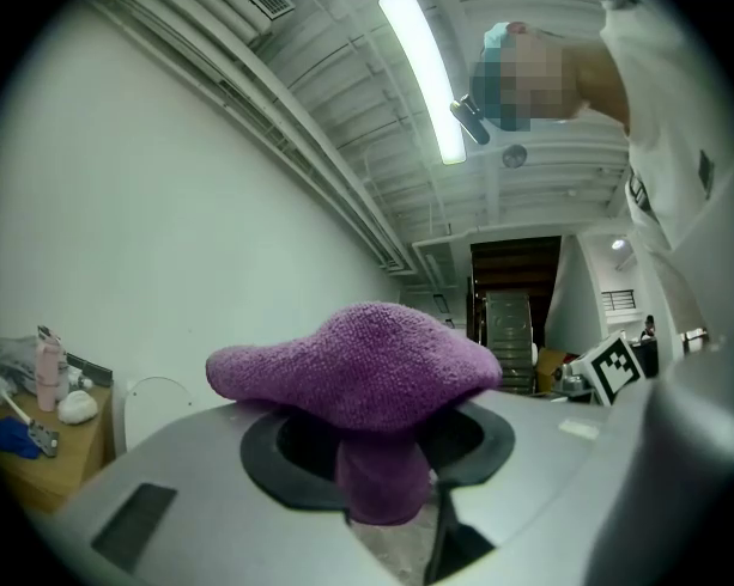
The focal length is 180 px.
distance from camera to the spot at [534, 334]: 2.6 meters
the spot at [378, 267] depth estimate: 2.8 meters
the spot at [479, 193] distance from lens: 1.6 meters
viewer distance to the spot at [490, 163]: 1.2 meters
